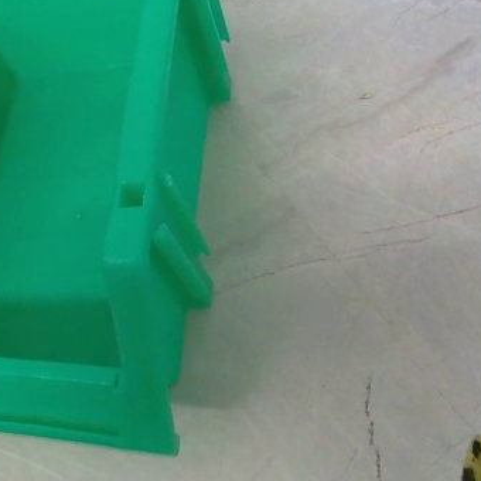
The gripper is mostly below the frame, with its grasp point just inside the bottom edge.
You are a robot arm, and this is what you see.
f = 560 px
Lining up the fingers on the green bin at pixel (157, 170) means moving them 0.7 centimeters to the left and 3.0 centimeters up.
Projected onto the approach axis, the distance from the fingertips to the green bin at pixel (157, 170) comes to 6.7 centimeters.
